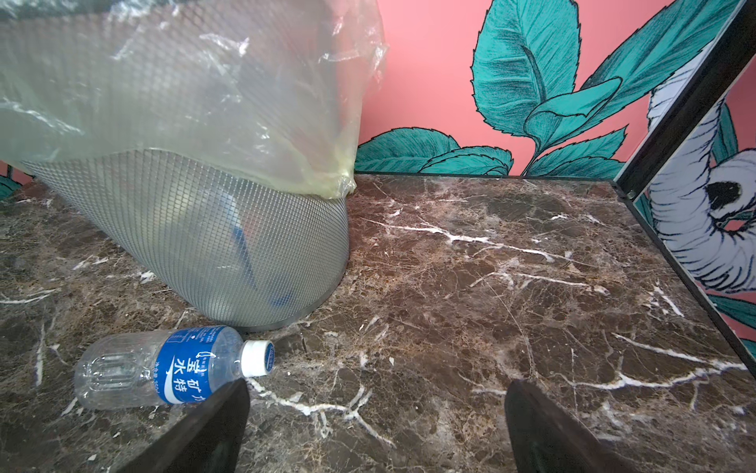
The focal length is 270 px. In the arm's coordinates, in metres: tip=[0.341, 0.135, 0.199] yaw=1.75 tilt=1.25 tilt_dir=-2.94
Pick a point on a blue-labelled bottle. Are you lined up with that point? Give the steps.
Blue-labelled bottle: pixel (172, 369)
Spot straight below the gripper: (385, 471)
Error right in the picture ≈ -0.180 m
Error up in the picture ≈ 0.060 m
Picture right, in the arm's axes = (cos(yaw), sin(yaw)) = (cos(1.75), sin(1.75)) = (-0.178, 0.984)
Picture up, in the arm's axes = (-sin(yaw), cos(yaw)) = (-0.984, -0.178)
Move = error right × picture right + error up × picture up = -0.180 × (-0.178, 0.984) + 0.060 × (-0.984, -0.178) = (-0.027, -0.188) m
Target = tip + move = (0.341, 0.135) + (-0.027, -0.188) = (0.314, -0.053) m
Length of the move = √((-0.027)² + (-0.188)²) = 0.190 m
Lined up (within 0.02 m)? 0.190 ≥ 0.02, so no
